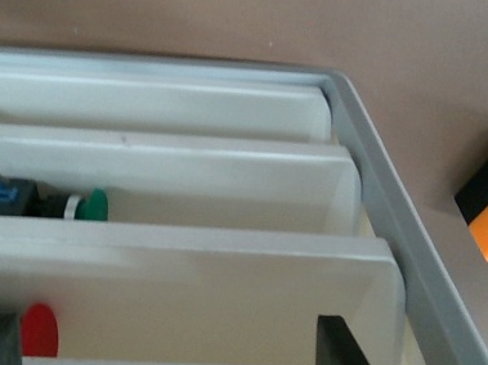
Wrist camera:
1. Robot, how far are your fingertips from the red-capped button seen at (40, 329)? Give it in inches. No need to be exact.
Distance is 4 in.
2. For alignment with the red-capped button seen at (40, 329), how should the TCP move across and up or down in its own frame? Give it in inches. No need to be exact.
Move the gripper 2 in to the left and 1 in down.
